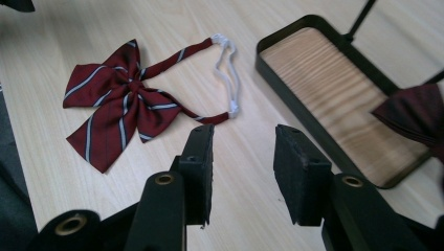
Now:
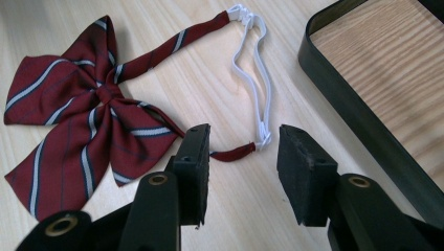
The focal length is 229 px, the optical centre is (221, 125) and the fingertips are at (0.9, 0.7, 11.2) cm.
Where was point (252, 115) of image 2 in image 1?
[227, 98]
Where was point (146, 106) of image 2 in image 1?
[161, 92]
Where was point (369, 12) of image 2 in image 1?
[294, 39]
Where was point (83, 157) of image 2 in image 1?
[120, 124]
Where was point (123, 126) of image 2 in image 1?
[146, 104]
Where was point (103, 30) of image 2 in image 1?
[133, 48]
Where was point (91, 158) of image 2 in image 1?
[125, 125]
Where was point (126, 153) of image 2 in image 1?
[148, 121]
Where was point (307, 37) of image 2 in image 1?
[258, 52]
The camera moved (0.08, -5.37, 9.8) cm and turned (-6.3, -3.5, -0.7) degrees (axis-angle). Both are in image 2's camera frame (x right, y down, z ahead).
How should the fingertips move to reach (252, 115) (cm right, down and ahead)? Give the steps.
In image 1: (227, 98)
Lens distortion: small
With the camera's turn undone = (227, 98) rotated by (6.3, 3.5, 0.7) degrees = (242, 72)
Disparity in y = 72 - 115 = -43 px
Pixels from centre = 72 - 125 = -53 px
Depth = (focal length * move down - pixels from centre * move ahead) / disparity = (229 * (-5.37) - (-53) * 9.8) / (-43) = (-1229.73 - (-519.4)) / (-43) = -710.33 / (-43) = 16.5 cm
Right of the camera = (x - centre x) * depth / focal length = (252 - 221) * 16.5 / 229 = 2.2 cm
Down from the camera = (y - centre y) * depth / focal length = (115 - 125) * 16.5 / 229 = -0.7 cm
Offset = (right, down, depth) - fingertips = (2.2, -0.7, 16.5) - (0.9, 0.7, 11.2) = (1.3, -1.4, 5.3) cm
Between the fingers? no
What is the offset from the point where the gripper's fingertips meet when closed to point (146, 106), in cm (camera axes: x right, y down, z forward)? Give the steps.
In image 1: (161, 92)
Lens distortion: small
With the camera's turn undone = (161, 92) rotated by (6.3, 3.5, 0.7) degrees = (175, 66)
Disparity in y = 66 - 106 = -40 px
Pixels from centre = 66 - 125 = -59 px
Depth = (focal length * move down - pixels from centre * move ahead) / disparity = (229 * (-5.37) - (-59) * 9.8) / (-40) = (-1229.73 - (-578.2)) / (-40) = -651.53 / (-40) = 16.3 cm
Right of the camera = (x - centre x) * depth / focal length = (146 - 221) * 16.3 / 229 = -5.3 cm
Down from the camera = (y - centre y) * depth / focal length = (106 - 125) * 16.3 / 229 = -1.4 cm
Offset = (right, down, depth) - fingertips = (-5.3, -1.4, 16.3) - (0.9, 0.7, 11.2) = (-6.2, -2.1, 5.1) cm
Between the fingers? no
